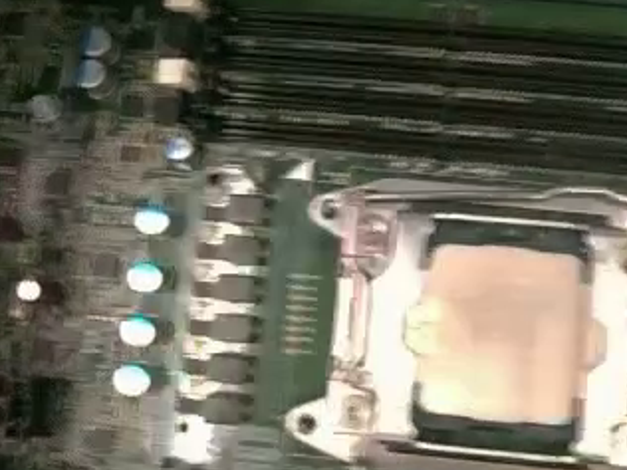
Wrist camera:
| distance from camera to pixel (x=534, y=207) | 21.0 cm. |
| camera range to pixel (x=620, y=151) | 21.0 cm. |
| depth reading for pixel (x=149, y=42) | 23.4 cm. |
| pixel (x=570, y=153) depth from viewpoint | 21.2 cm. |
